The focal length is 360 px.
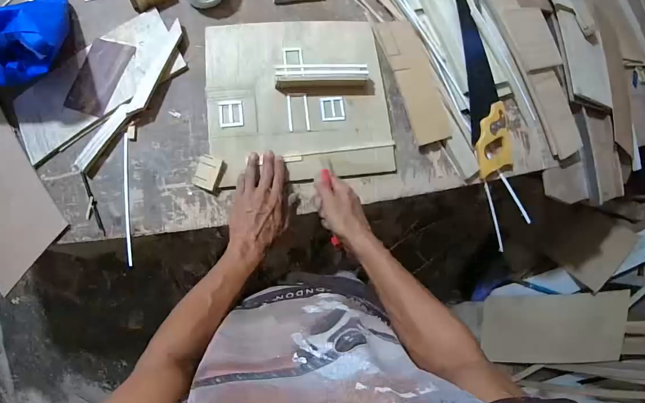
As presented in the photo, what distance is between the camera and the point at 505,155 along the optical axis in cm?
69.3

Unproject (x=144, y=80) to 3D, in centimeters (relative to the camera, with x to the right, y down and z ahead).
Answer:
(-31.6, -21.5, 54.9)

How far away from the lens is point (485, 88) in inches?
26.63

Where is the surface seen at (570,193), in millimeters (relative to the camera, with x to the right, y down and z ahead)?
(637, -7, 745)

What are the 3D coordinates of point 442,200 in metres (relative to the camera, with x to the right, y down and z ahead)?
(0.526, 0.002, 1.487)

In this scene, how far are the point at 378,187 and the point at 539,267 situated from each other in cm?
126.2

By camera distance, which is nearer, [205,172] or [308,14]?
[205,172]

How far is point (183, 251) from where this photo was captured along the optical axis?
1.330 meters

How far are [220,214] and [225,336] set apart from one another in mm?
278

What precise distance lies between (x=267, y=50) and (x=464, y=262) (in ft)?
4.331

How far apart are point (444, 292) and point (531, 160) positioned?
989mm

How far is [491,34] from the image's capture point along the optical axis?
0.727 metres

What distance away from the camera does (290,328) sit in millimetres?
388

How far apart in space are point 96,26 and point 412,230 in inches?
54.35

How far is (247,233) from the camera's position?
1.721 feet

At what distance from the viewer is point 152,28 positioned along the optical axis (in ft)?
1.840

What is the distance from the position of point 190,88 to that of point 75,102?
235mm

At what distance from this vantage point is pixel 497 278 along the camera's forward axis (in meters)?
1.503

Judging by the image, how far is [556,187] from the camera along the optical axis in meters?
0.746

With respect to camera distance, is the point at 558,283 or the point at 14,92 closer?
the point at 14,92
